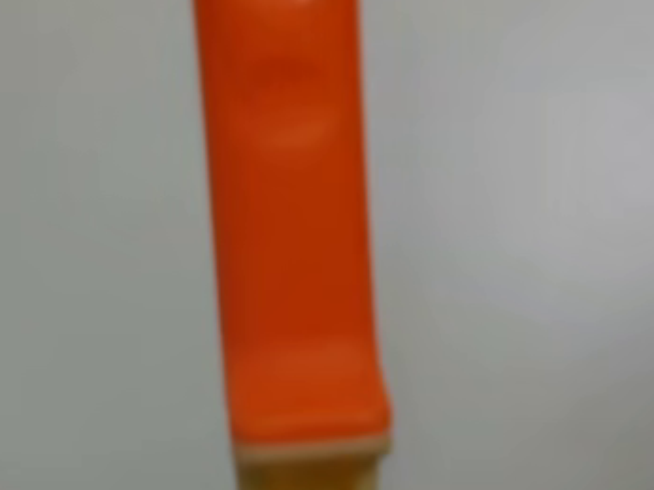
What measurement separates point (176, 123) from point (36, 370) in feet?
0.237

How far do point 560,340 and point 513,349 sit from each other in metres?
0.012

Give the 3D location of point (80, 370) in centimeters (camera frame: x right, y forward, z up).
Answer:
(-6.0, 27.4, -3.0)

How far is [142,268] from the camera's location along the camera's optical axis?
0.928ft

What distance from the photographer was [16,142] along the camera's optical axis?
28.8 centimetres

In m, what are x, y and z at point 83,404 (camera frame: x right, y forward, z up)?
(-0.059, 0.272, -0.038)

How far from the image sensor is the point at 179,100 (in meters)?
0.296

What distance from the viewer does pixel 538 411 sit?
11.15 inches

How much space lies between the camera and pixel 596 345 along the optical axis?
28.9cm

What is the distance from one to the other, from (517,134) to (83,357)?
0.408ft

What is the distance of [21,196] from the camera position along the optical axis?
284 millimetres

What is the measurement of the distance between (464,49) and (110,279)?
0.111m

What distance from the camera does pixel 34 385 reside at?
27.2 cm

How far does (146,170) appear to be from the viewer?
29.0cm

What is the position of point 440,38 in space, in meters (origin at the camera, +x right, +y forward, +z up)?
(0.030, 0.307, 0.054)

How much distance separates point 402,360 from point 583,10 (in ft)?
0.355

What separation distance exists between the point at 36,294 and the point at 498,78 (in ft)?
0.431

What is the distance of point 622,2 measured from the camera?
0.316m
